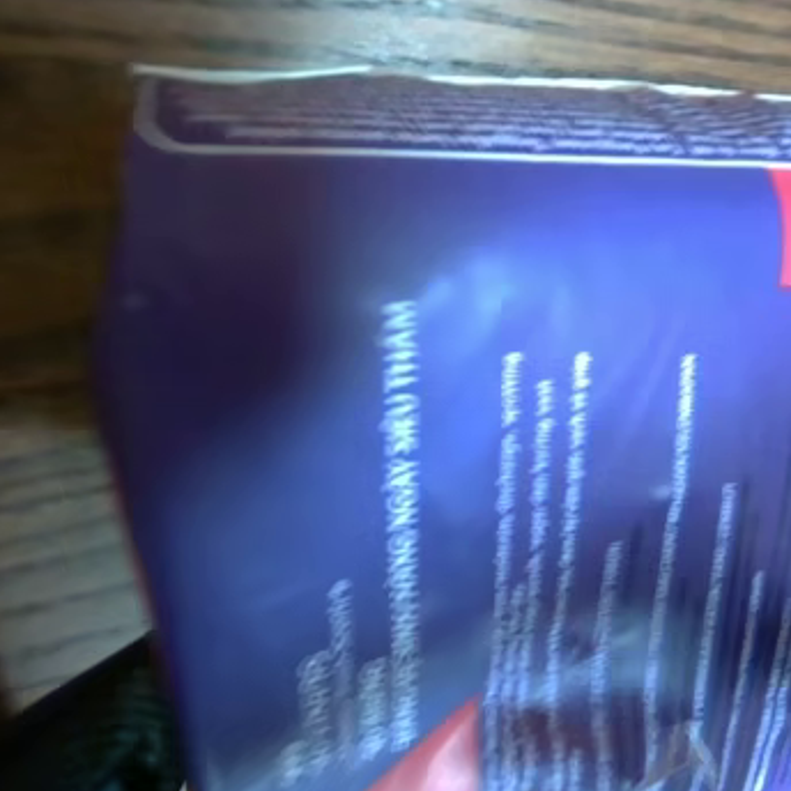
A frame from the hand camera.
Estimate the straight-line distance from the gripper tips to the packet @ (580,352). approx. 0.047 meters
